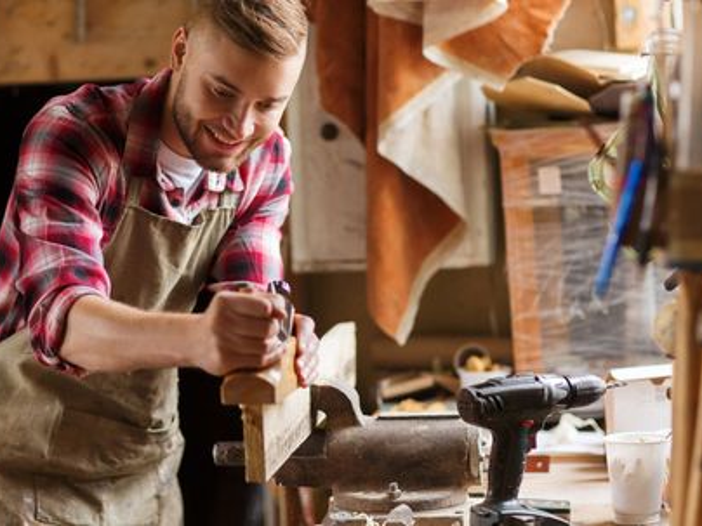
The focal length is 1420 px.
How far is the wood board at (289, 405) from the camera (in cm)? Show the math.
Endpoints: (221, 400), (355, 326)
Actual size ≈ 20.9 cm
Size in the image = √((355 − 221)² + (400 − 326)²) = 153 px
Depth = focal length × actual size ÷ size in the image = 1420 × 20.9 ÷ 153 = 194.0 cm
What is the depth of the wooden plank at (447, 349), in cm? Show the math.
Endpoints: (367, 354), (511, 347)
Actual size ≈ 40.0 cm
Size in the image = √((511 − 367)² + (354 − 347)²) = 144 px
Depth = focal length × actual size ÷ size in the image = 1420 × 40.0 ÷ 144 = 394.4 cm
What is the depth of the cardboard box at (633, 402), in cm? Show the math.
Endpoints: (637, 366), (637, 432)
Actual size ≈ 12.4 cm
Size in the image = 432 − 366 = 66 px
Depth = focal length × actual size ÷ size in the image = 1420 × 12.4 ÷ 66 = 266.8 cm
